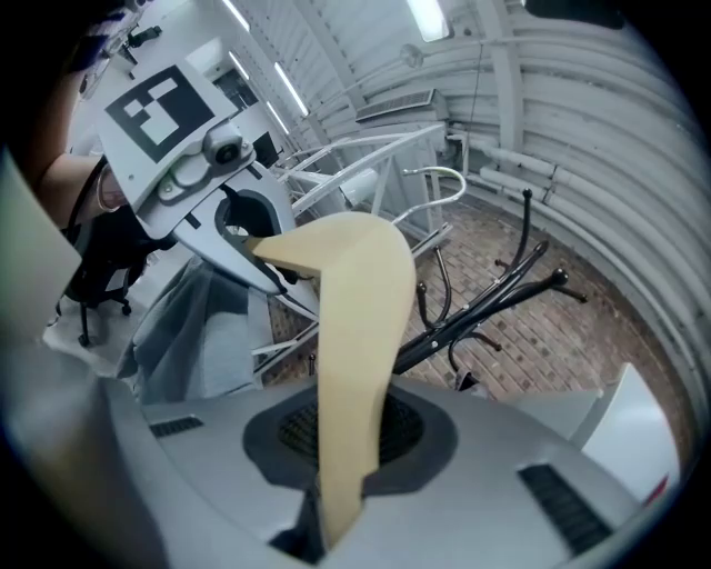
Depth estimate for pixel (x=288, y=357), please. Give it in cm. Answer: Approximately 101.9 centimeters.
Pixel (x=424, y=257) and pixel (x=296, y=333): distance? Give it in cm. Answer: They're about 99.4 centimeters apart.
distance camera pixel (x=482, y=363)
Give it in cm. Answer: The camera is 60.6 centimeters from pixel (x=482, y=363).
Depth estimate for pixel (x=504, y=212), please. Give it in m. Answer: Maybe 0.933 meters.
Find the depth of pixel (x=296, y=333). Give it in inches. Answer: It's roughly 42.9 inches from the lens.
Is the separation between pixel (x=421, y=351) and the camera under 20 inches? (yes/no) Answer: Yes
